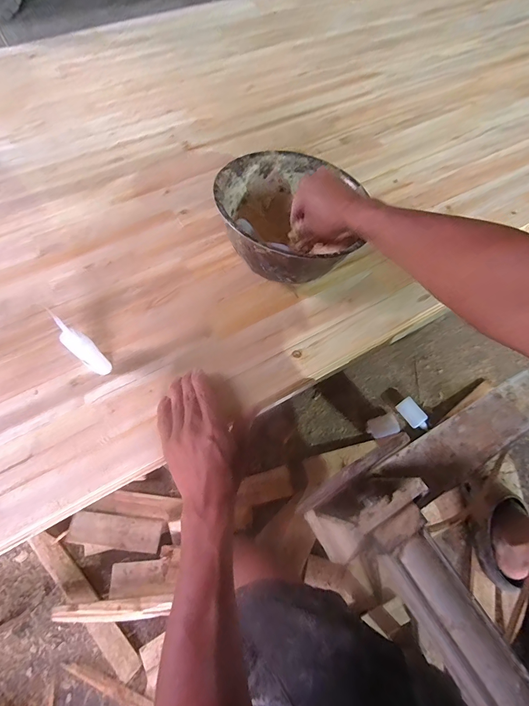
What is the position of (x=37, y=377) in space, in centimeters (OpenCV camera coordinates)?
(-31.7, 3.5, 47.9)

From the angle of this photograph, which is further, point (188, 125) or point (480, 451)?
point (188, 125)

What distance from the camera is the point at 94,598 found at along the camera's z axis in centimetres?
67.8

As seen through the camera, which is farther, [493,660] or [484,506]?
[484,506]

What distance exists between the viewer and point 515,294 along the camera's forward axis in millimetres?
288

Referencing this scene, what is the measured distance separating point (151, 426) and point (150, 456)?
3.7 cm

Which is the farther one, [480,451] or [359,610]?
[359,610]

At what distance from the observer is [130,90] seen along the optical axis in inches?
34.95

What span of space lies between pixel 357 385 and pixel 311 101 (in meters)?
0.749

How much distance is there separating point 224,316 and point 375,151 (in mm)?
536

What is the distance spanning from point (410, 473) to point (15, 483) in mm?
534

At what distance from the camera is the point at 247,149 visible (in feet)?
2.413

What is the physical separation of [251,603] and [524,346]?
0.515 meters

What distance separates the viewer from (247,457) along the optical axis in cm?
82.3

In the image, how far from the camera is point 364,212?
40.4cm

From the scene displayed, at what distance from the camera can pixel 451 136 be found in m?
0.830

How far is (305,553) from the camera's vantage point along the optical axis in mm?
719

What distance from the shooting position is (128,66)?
3.191 feet

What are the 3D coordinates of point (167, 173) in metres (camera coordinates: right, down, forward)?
(-0.199, -0.365, 0.697)

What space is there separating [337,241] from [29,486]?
53.8 cm

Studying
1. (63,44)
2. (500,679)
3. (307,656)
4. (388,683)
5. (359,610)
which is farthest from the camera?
(63,44)

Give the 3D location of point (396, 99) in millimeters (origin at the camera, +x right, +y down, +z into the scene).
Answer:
(340, -655, 885)

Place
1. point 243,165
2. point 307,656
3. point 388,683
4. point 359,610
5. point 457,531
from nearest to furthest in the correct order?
point 388,683 → point 307,656 → point 243,165 → point 359,610 → point 457,531
